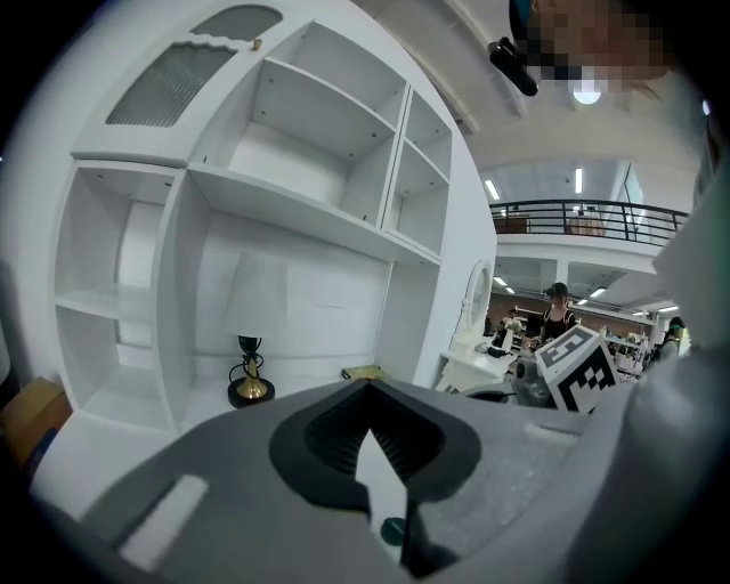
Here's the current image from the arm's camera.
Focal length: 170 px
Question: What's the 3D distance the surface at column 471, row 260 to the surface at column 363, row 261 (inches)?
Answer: 42.7 inches

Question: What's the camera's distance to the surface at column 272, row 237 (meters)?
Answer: 0.473 meters

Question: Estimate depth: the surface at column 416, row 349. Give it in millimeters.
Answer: 601 millimeters

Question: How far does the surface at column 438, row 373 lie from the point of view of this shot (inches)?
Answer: 49.5 inches

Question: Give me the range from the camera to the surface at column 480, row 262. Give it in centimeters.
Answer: 137.7 centimeters

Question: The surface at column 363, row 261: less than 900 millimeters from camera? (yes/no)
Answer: yes

